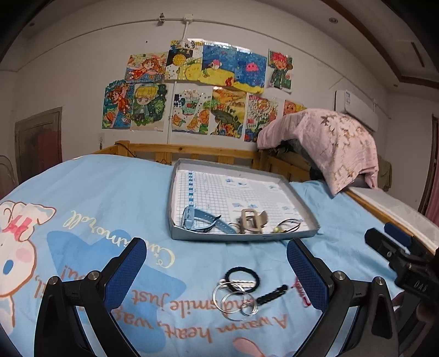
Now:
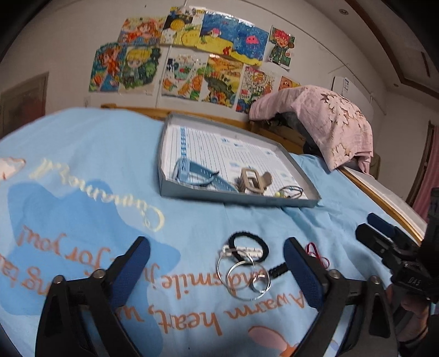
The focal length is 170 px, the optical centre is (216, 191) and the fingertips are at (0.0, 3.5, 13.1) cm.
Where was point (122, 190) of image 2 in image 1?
[140, 236]
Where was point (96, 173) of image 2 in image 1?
[117, 223]
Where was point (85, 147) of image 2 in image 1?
[105, 197]
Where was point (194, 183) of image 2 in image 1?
[198, 228]
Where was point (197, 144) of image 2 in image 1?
[203, 188]
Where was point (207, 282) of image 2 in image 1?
[205, 306]
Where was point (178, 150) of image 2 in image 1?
[186, 196]
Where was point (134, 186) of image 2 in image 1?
[149, 232]
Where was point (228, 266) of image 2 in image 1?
[223, 295]
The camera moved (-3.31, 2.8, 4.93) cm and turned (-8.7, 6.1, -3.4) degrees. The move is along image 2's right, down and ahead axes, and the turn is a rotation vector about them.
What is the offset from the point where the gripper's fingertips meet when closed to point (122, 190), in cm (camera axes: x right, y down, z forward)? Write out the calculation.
Same point in image 1: (140, 236)
Lens distortion: too large to triangulate
Estimated depth ≈ 19.8 cm
Right of the camera ≈ -12.4 cm
Down from the camera ≈ -0.2 cm
From the fingertips = (right, down, depth) − fingertips = (-12.4, -0.2, 19.8) − (0.0, 3.5, 13.1) = (-12.4, -3.7, 6.7) cm
Between the fingers? no
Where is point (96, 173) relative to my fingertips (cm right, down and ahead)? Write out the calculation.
Same point in image 1: (117, 223)
Lens distortion: too large to triangulate
Estimated depth ≈ 18.4 cm
Right of the camera ≈ -16.1 cm
Down from the camera ≈ -2.4 cm
From the fingertips = (right, down, depth) − fingertips = (-16.1, -2.4, 18.4) − (0.0, 3.5, 13.1) = (-16.1, -5.9, 5.3) cm
Between the fingers? no
